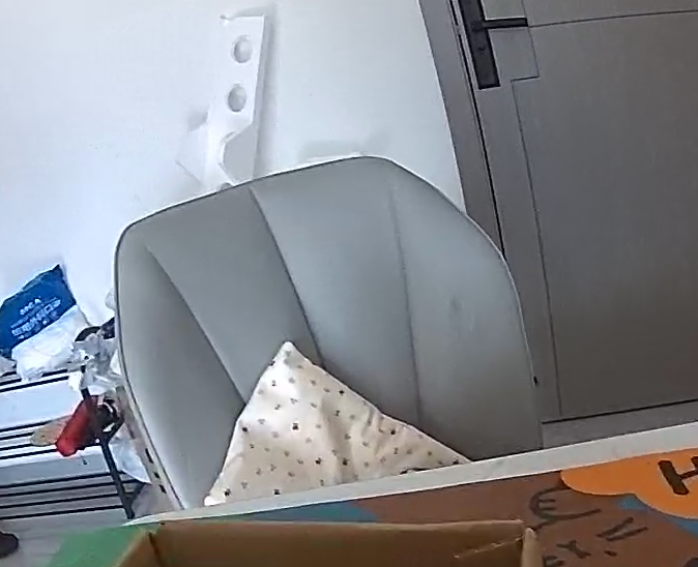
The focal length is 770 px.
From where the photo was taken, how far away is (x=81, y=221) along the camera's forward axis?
194.9 centimetres

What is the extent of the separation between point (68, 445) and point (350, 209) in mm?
1247

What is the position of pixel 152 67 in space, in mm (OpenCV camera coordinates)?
(-466, -545, 1821)

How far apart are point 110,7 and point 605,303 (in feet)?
4.677

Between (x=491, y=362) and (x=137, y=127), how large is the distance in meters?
1.288

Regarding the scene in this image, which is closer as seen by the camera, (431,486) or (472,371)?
(431,486)

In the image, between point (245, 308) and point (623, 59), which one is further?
point (623, 59)

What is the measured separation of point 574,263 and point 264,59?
881mm

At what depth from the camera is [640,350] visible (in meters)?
1.907

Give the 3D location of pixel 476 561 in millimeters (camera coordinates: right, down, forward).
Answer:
(46, 94, 252)

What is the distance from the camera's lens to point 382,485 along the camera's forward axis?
491mm

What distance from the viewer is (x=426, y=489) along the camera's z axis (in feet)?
1.547

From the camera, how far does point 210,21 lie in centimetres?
177.9

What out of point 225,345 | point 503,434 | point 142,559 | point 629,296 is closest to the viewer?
point 142,559

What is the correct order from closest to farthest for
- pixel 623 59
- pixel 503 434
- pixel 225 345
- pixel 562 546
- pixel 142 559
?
1. pixel 142 559
2. pixel 562 546
3. pixel 225 345
4. pixel 503 434
5. pixel 623 59

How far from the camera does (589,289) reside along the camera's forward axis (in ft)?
6.153

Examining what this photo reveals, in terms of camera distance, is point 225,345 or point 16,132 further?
point 16,132

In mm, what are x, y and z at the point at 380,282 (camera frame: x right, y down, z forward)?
(37, -1, 916)

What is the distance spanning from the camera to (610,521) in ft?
1.305

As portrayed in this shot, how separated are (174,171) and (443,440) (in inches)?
47.62

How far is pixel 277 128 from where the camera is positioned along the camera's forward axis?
1839 millimetres

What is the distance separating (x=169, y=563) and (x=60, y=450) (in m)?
1.690

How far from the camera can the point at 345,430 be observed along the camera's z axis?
841 mm
